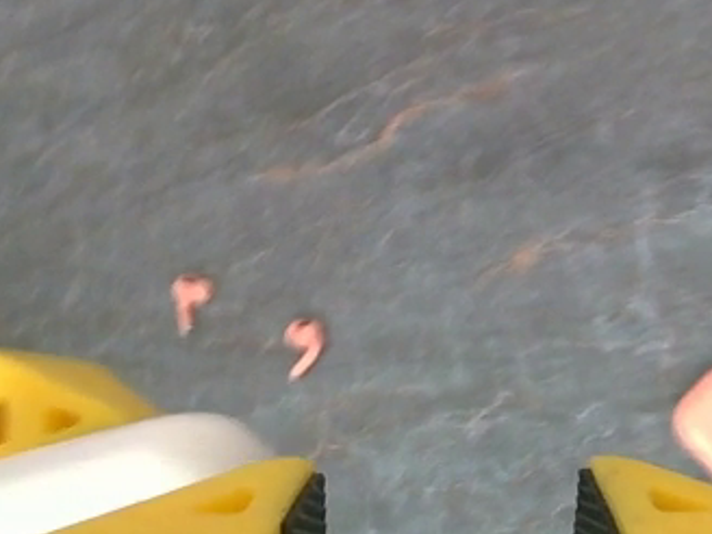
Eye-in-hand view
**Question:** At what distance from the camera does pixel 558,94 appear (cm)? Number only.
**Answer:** 45.1

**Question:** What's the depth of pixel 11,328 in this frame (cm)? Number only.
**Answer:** 59.8

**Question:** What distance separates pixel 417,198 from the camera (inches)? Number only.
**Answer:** 18.9

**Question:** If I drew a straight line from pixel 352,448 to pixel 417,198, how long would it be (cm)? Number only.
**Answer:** 14.0

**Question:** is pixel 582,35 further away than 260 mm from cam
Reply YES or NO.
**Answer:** YES

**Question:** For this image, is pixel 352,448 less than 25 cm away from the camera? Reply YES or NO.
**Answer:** NO

